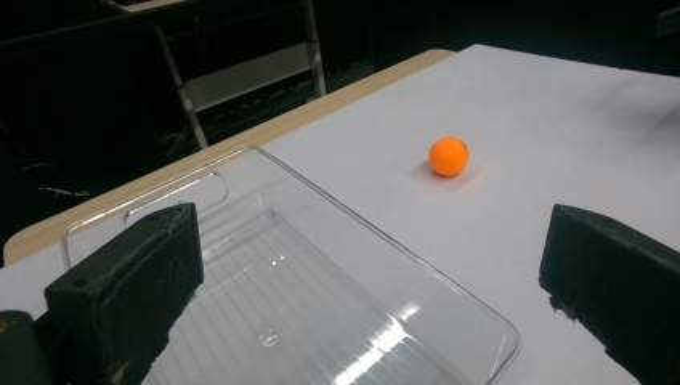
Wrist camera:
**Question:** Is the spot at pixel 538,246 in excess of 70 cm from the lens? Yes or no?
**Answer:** No

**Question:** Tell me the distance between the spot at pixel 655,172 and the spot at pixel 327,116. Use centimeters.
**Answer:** Straight-line distance, the spot at pixel 655,172 to the spot at pixel 327,116: 40.1 cm.

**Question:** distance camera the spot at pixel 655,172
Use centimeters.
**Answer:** The range from the camera to the spot at pixel 655,172 is 35.0 cm.

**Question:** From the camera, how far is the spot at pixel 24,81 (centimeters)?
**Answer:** From the lens, the spot at pixel 24,81 is about 104.1 cm away.

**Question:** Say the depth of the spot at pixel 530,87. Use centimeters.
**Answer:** Looking through the camera, the spot at pixel 530,87 is about 54.2 cm away.

